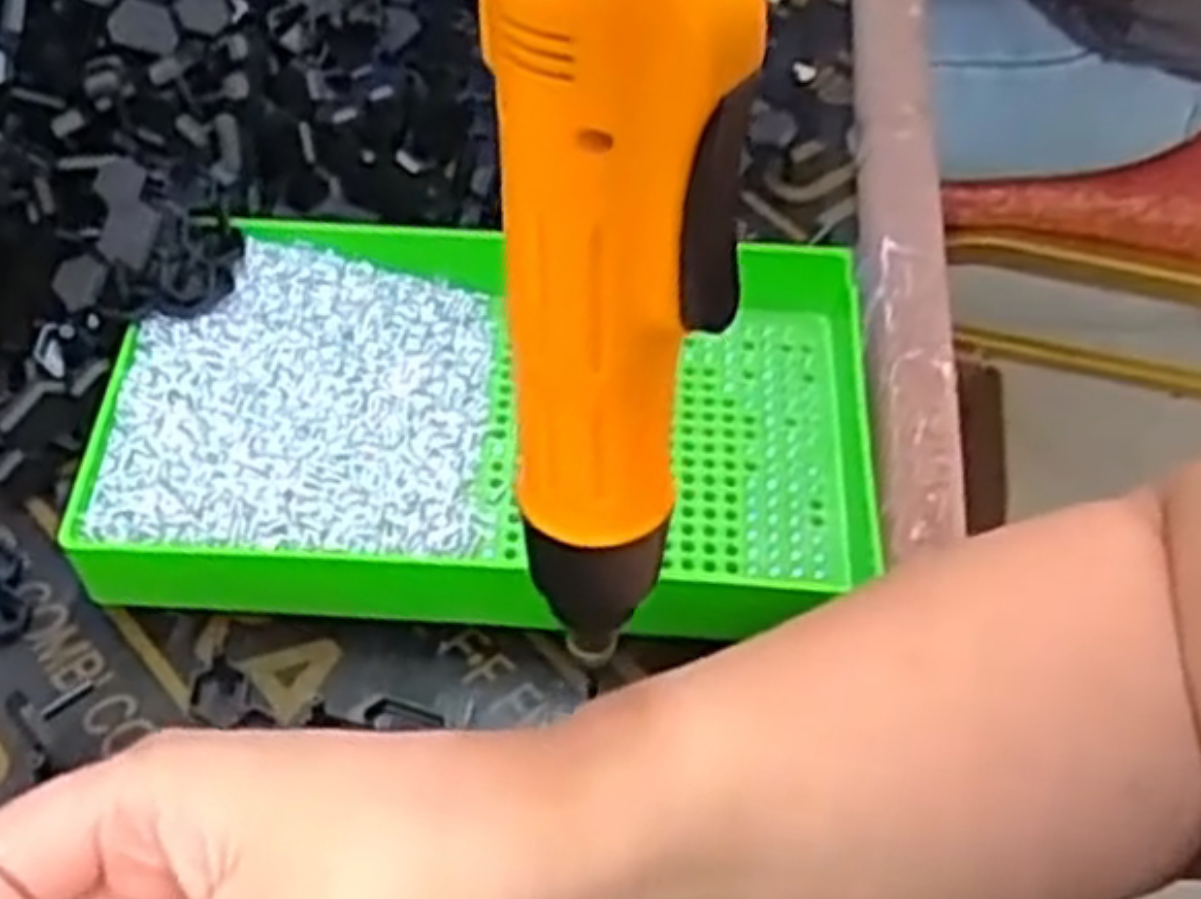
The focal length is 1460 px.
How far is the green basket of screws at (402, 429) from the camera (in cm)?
48.8
